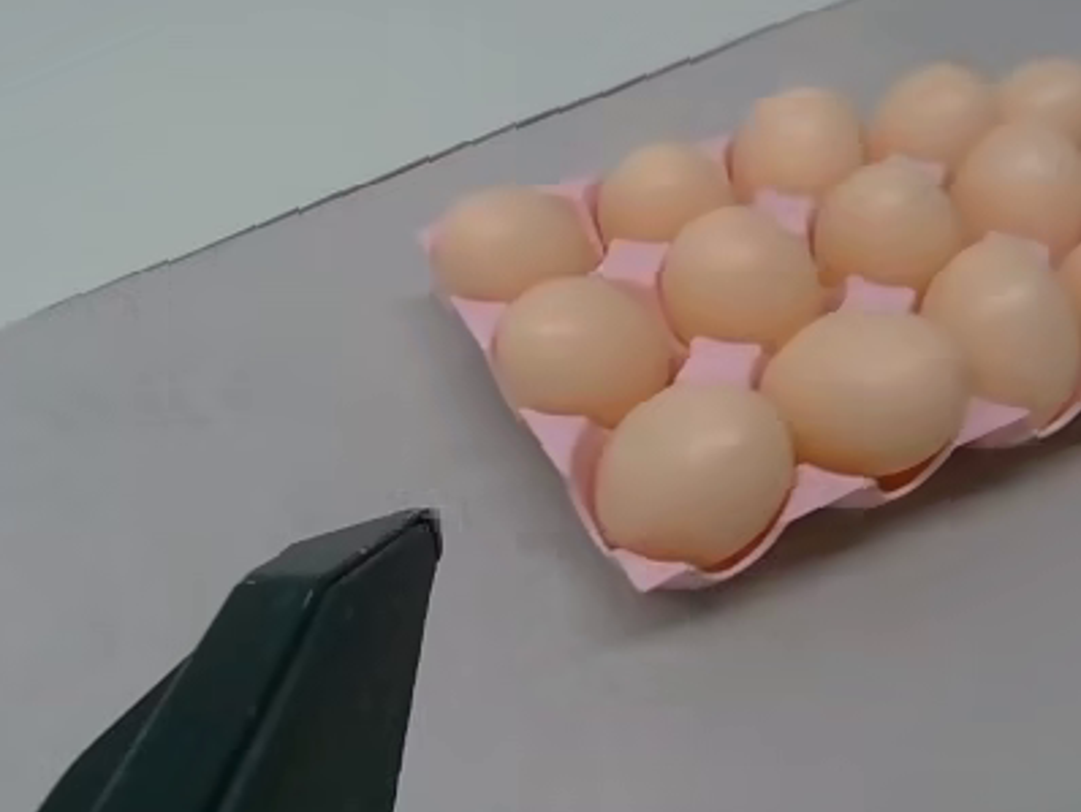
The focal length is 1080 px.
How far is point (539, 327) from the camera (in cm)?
24.4
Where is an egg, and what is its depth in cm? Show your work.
Location: (693, 476)
Endpoints: (601, 454), (788, 491)
Apparent span = √((788 - 601)² + (491 - 454)²) = 191 px
Actual span ≈ 4.2 cm
Depth = focal length · actual span / apparent span = 1080 · 4.2 / 191 = 23.7 cm
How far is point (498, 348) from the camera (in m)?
0.246
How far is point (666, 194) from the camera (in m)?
0.283
